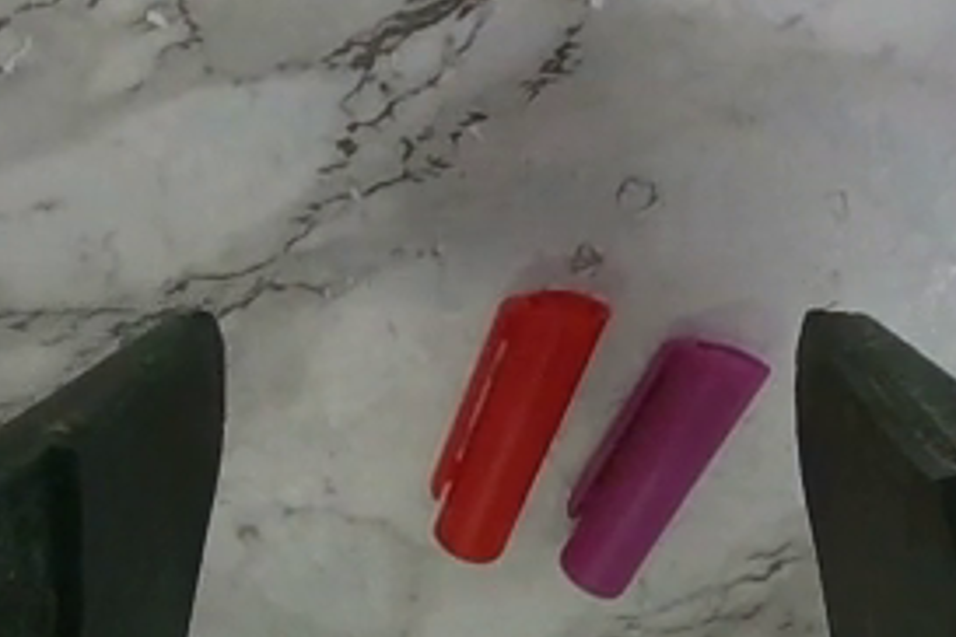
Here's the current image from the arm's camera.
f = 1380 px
How wide should I open the fingers to get around the red pen cap near x=541, y=348? In metres, please.
about 0.014 m

How wide should I open the fingers to get around the magenta cap near x=695, y=390? In metres, please.
about 0.014 m

Give an estimate of the overall length of the magenta cap near x=695, y=390. In metres, please.
about 0.042 m

What is the true length of the red pen cap near x=541, y=348, not its size in pixels? In metres, please.
about 0.042 m

